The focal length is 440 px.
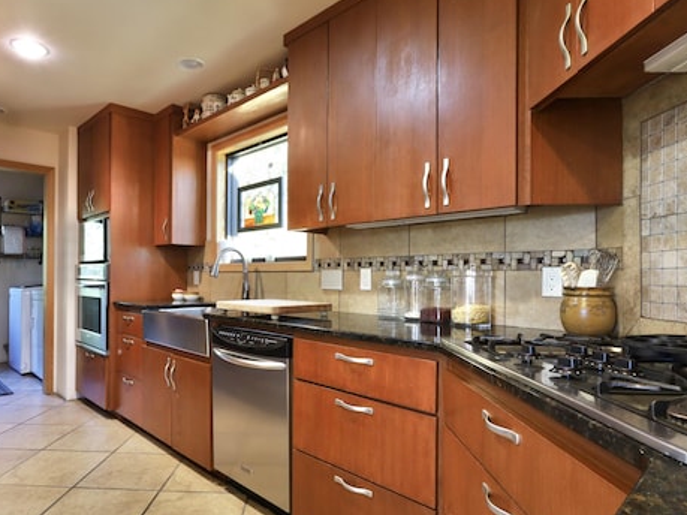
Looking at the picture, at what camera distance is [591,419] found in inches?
27.9

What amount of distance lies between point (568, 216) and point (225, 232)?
233cm

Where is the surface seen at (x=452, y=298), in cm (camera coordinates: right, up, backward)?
(46, -18, -198)

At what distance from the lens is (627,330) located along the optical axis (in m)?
1.57

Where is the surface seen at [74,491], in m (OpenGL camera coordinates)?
(-1.34, -1.16, -2.00)

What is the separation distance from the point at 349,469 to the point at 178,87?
263 centimetres

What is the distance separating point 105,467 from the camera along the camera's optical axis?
7.47 feet

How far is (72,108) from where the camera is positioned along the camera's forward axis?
321cm

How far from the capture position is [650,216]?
1505 mm

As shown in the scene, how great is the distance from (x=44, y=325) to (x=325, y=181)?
3367mm

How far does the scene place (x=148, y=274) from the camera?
3358 millimetres

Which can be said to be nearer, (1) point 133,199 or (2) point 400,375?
(2) point 400,375

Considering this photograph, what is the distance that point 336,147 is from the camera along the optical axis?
2.07 m

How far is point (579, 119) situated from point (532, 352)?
0.93 meters

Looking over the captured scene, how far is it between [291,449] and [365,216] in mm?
1034

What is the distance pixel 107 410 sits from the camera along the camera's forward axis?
10.3ft

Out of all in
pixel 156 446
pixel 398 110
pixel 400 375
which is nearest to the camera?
pixel 400 375

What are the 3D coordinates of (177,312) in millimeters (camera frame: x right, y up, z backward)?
(-987, -323, -2489)

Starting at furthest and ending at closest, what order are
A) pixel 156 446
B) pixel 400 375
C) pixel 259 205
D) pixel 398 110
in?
pixel 259 205, pixel 156 446, pixel 398 110, pixel 400 375

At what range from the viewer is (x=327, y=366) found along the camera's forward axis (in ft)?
5.36

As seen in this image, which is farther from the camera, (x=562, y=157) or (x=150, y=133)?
(x=150, y=133)

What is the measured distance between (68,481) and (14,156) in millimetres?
2829
